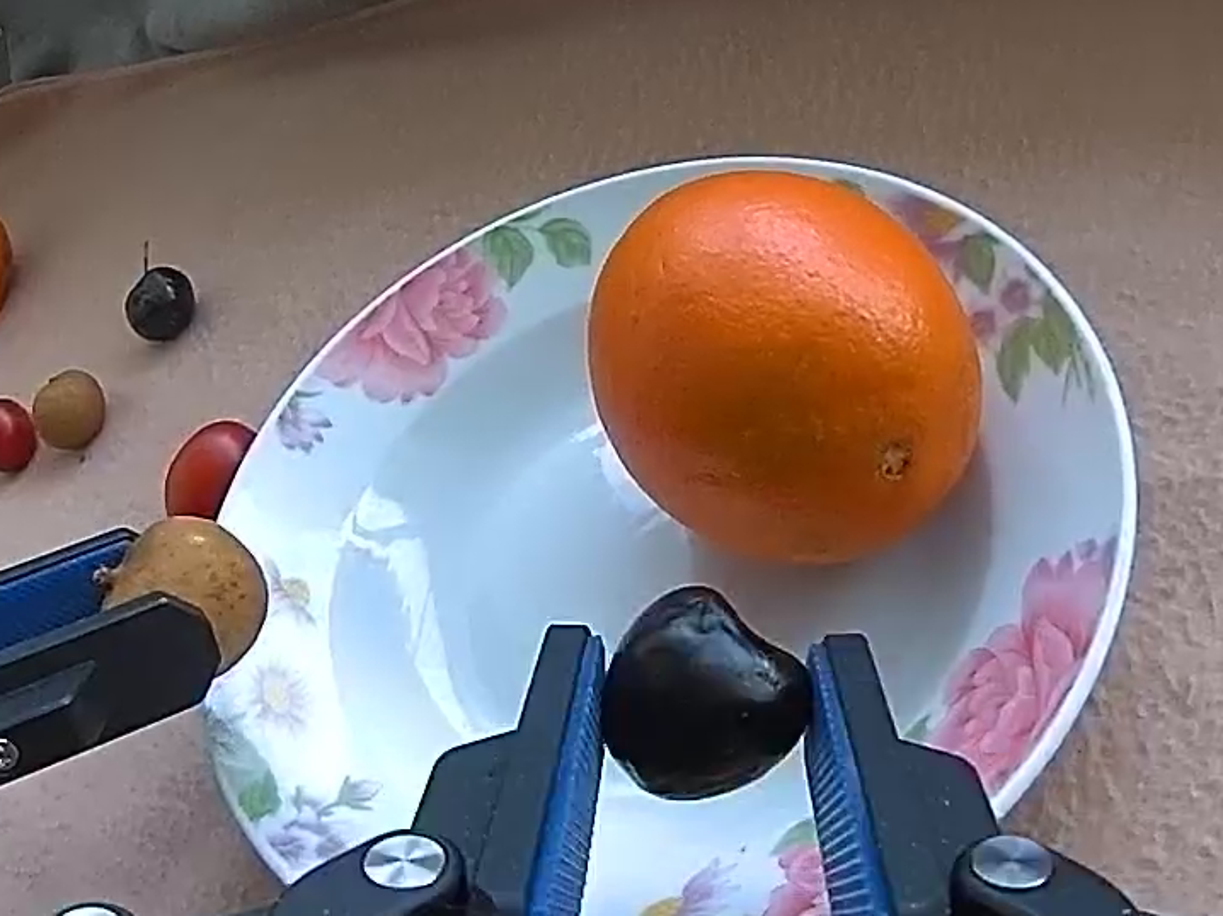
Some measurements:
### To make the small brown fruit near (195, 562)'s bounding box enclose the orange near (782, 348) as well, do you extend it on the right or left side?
right

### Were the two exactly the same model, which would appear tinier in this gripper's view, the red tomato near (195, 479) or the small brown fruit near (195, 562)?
the red tomato

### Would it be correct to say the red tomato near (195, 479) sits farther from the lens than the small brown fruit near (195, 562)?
yes

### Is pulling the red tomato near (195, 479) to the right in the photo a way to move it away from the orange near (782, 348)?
no

